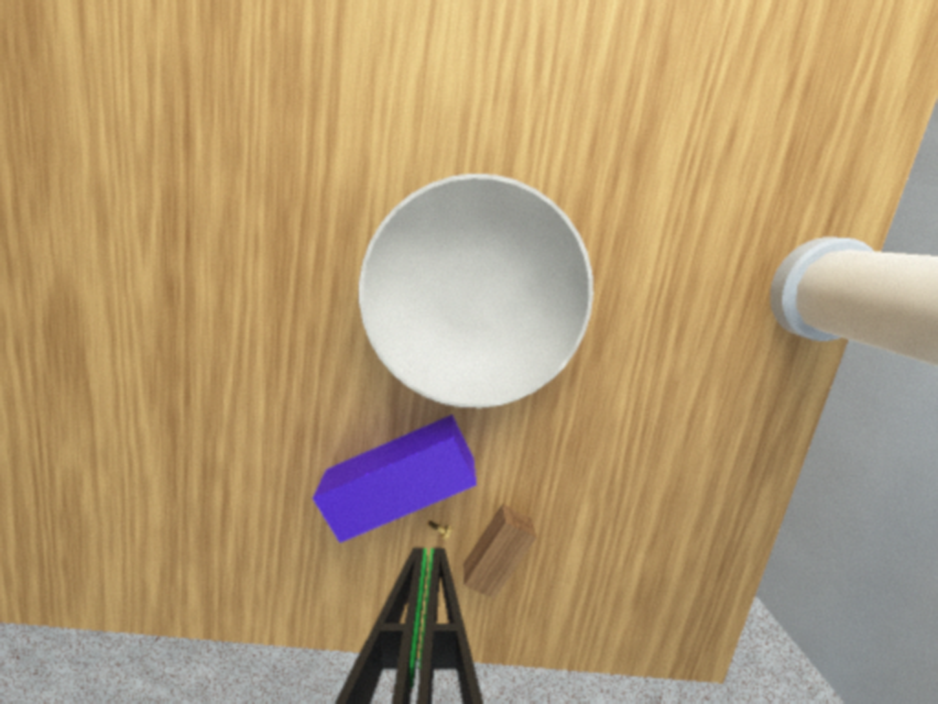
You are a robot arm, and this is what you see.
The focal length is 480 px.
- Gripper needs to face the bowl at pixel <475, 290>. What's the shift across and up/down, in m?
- 0.018 m right; 0.021 m up
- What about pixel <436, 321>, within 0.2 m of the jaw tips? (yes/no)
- no
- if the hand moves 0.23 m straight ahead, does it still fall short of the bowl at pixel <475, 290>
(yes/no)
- yes
